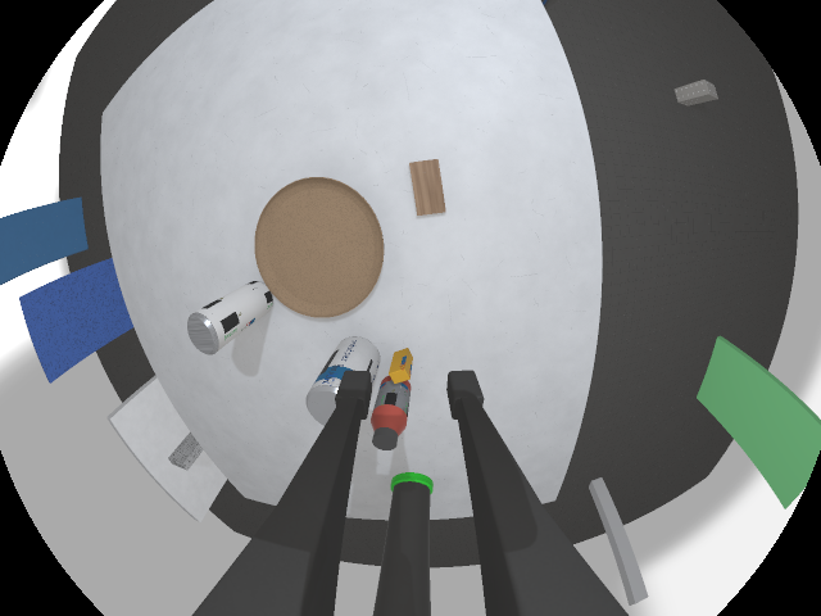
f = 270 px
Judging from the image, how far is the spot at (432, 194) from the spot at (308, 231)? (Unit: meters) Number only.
0.16
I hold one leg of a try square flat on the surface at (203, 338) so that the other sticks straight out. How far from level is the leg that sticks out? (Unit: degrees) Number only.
90
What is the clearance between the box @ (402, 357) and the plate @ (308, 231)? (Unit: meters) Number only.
0.08
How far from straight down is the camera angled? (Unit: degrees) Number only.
21
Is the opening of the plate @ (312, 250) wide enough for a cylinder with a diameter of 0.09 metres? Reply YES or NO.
YES
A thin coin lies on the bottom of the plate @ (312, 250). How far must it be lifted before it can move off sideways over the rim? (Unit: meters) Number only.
0.01
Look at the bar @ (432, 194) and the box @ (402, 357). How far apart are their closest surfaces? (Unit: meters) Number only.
0.18
